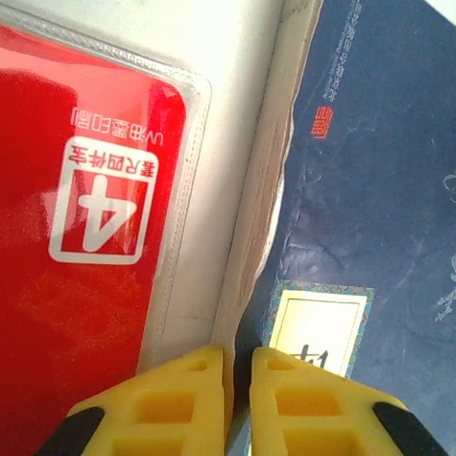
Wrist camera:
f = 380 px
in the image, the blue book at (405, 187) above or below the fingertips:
above
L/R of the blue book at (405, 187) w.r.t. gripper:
right
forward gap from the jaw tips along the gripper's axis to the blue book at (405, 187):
28 millimetres
